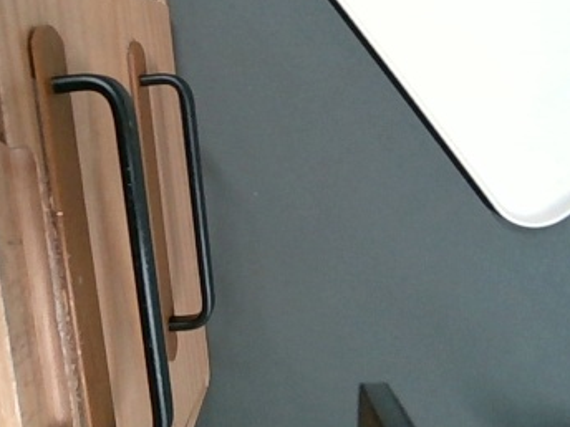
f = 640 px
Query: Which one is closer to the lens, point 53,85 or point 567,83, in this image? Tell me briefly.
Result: Going with point 53,85.
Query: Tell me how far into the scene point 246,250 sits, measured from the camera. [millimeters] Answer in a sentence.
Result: The camera is 555 millimetres from point 246,250.
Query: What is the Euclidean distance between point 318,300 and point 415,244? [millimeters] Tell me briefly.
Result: Around 93 millimetres, point to point.
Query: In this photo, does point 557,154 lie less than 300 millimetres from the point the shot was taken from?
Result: nope
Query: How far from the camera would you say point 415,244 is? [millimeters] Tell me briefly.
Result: Somewhere near 546 millimetres.
